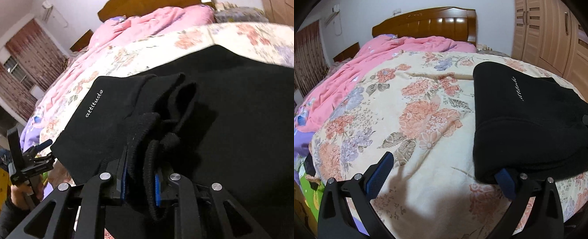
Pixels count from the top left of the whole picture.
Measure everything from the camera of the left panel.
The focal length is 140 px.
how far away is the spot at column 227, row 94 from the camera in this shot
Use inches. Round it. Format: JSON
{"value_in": 6}
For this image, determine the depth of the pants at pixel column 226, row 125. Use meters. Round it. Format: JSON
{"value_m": 0.14}
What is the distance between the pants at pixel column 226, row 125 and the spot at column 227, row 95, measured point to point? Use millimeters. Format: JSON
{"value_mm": 46}
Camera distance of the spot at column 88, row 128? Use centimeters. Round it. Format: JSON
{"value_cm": 21}
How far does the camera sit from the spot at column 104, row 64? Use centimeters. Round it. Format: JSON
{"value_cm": 58}
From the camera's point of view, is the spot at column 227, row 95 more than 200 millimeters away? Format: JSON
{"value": false}
